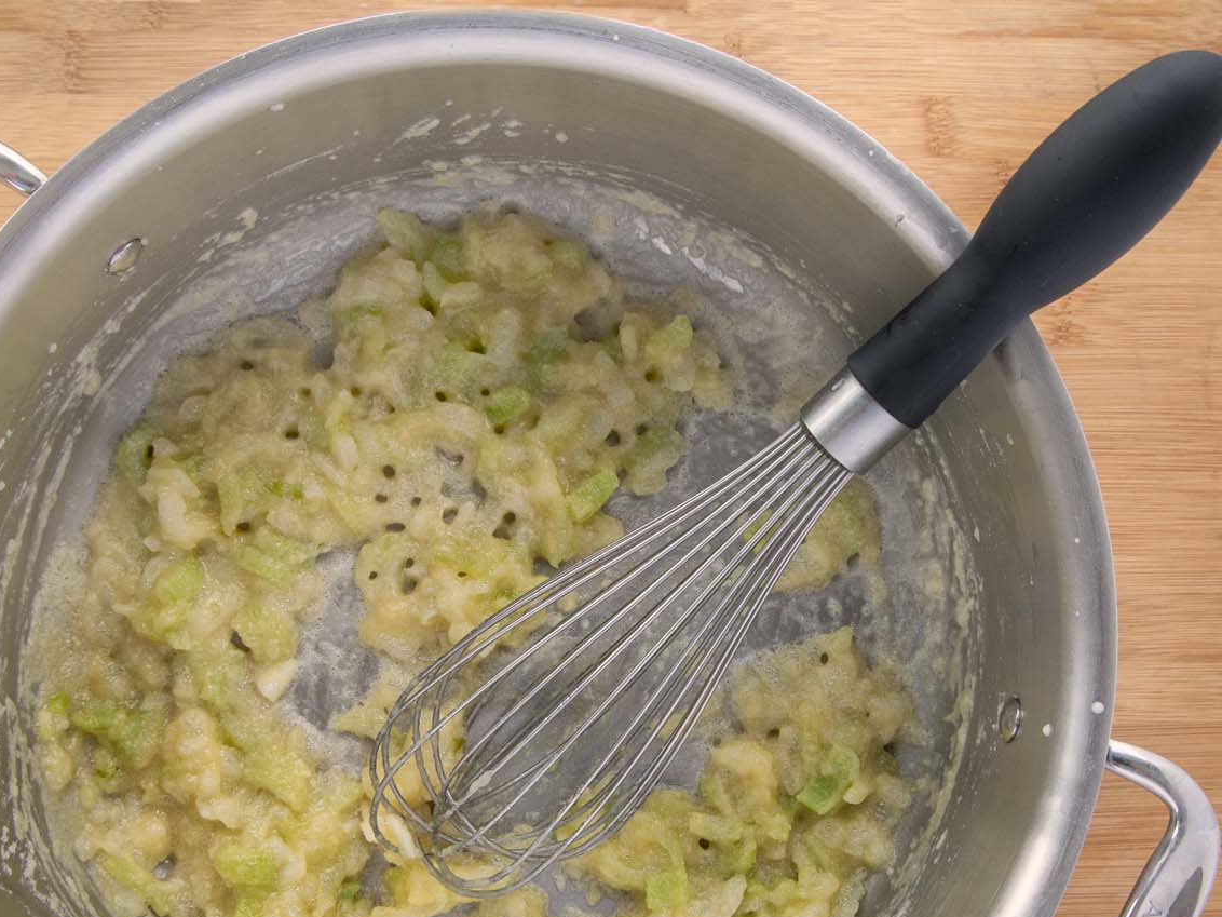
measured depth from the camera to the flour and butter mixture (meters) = 0.48
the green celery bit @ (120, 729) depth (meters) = 0.48
